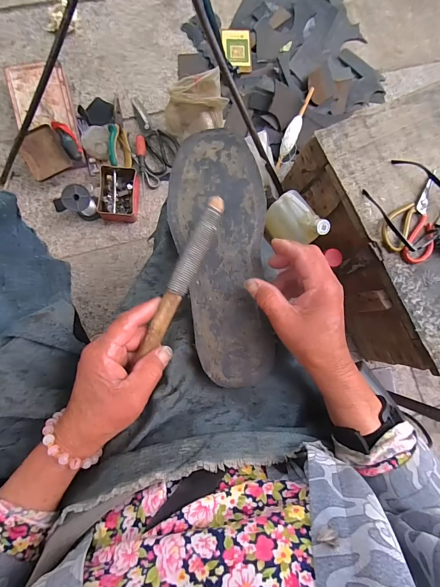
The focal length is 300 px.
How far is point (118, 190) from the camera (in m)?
0.685
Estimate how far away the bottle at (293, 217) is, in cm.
64.2
